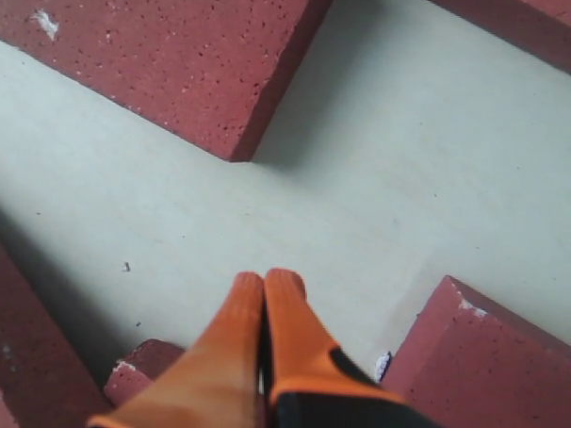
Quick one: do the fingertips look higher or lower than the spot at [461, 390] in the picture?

In the picture, the fingertips appear higher than the spot at [461, 390].

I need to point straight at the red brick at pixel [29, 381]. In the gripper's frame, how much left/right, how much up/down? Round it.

Move the gripper 11cm to the left and 10cm down.

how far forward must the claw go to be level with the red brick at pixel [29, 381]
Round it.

About 8cm along the axis.

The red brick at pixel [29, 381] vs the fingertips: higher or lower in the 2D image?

The red brick at pixel [29, 381] is lower in the 2D image.

